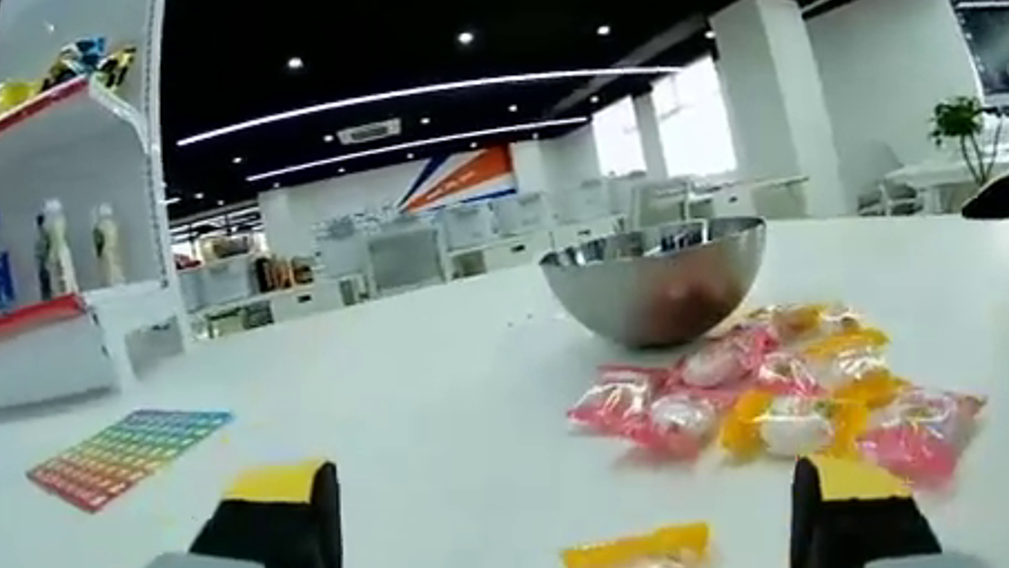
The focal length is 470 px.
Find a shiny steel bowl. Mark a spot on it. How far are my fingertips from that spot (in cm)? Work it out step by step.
Where the fingertips would meet: pixel (557, 424), depth ~ 12.4 cm
Shiny steel bowl: pixel (647, 288), depth ~ 32.0 cm
Forward = object depth - fingertip depth = 32.0 - 12.4 = 19.6 cm
Right of the fingertips ~ 5.8 cm
Down from the fingertips ~ -1.9 cm
Distance = sqrt(forward**2 + right**2 + down**2) = sqrt(19.6**2 + 5.8**2 + (-1.9)**2) = 20.5 cm
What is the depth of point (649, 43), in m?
5.309
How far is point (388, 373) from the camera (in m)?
0.448
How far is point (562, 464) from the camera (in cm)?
23.2
